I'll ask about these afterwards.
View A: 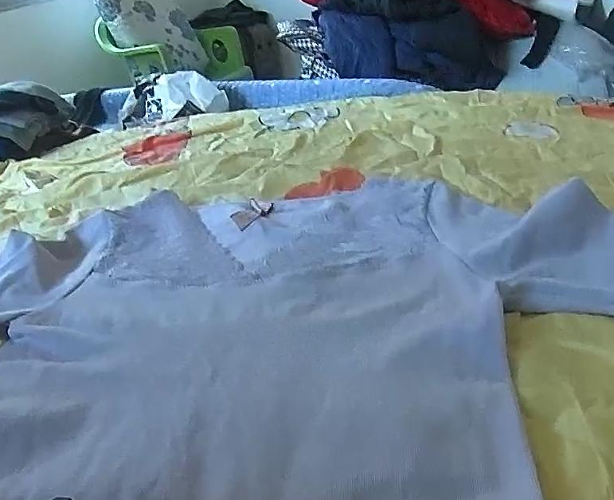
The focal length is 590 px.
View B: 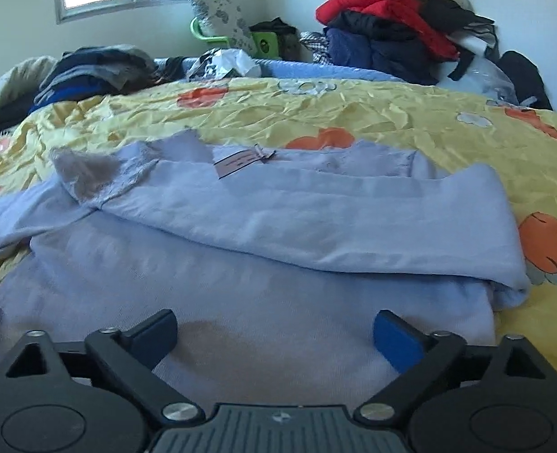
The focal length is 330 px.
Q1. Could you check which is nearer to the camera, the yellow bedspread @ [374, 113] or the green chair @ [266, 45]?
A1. yellow bedspread

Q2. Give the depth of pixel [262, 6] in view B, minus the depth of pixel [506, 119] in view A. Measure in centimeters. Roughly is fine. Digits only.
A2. 167

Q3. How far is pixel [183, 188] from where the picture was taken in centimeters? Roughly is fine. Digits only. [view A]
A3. 54

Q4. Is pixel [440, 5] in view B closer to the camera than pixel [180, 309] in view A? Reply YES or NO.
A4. NO

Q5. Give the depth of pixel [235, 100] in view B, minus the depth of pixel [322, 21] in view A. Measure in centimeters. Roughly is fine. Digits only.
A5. -117

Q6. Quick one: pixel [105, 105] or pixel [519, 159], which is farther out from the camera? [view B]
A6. pixel [105, 105]

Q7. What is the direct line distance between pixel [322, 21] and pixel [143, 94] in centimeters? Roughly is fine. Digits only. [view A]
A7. 87

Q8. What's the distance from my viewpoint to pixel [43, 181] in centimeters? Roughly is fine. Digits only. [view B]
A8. 27

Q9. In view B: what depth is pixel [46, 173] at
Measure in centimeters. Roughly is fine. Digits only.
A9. 31

